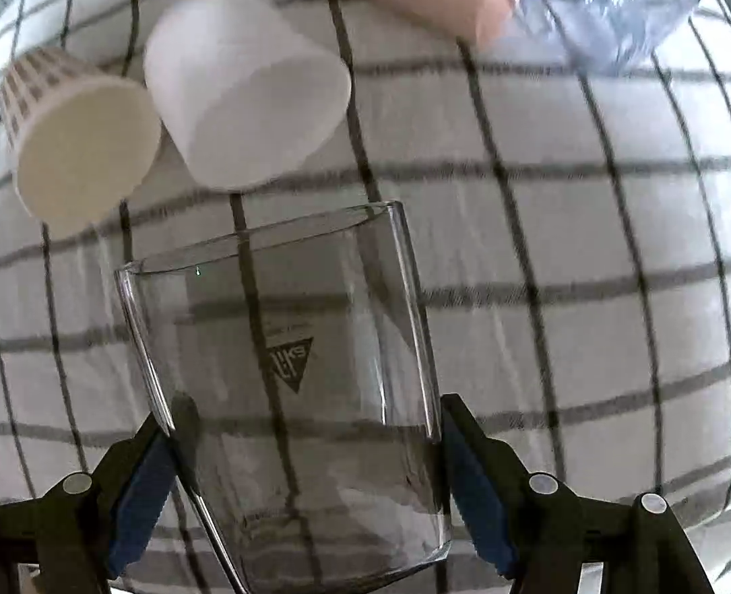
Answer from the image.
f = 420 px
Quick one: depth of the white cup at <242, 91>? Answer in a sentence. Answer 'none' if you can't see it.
In this image, the depth of the white cup at <242, 91> is roughly 4.4 inches.
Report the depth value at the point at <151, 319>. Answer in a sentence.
From the viewpoint of this photo, the point at <151, 319> is 3.4 inches away.
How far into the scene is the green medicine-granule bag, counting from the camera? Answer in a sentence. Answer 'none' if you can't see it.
none
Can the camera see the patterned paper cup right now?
yes
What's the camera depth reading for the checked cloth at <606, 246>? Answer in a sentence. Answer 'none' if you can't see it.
The camera's distance to the checked cloth at <606, 246> comes out to 6.4 inches.
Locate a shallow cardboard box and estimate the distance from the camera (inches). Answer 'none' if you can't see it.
none
